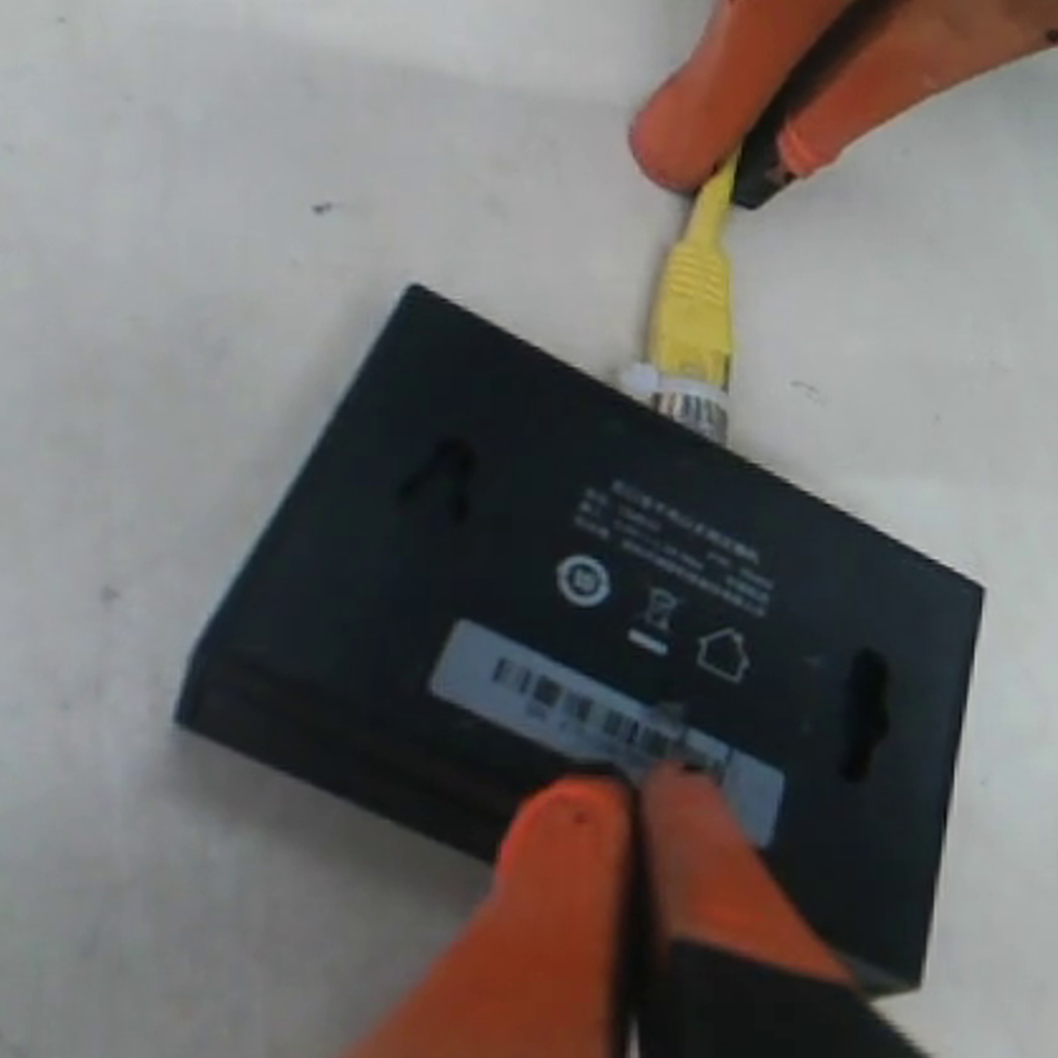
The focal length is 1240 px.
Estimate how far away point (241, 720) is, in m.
0.125
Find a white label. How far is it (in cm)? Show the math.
Position in the image: (499, 679)
Endpoints: (444, 654), (778, 812)
Size in the image = sqrt((778 - 444)^2 + (812 - 654)^2) = 369 px
Physical size ≈ 3.8 cm
Distance = focal length * physical size / size in the image = 1240 * 3.8 / 369 = 12.8 cm
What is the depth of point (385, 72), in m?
0.185
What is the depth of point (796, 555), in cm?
14.4
